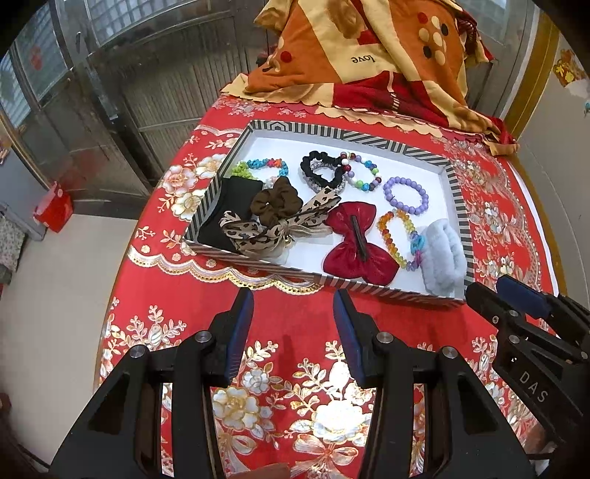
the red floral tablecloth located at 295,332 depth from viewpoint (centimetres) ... 22
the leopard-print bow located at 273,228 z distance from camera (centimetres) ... 23
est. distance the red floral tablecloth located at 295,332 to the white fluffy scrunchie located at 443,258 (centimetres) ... 17
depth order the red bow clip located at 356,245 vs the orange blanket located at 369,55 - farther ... orange blanket
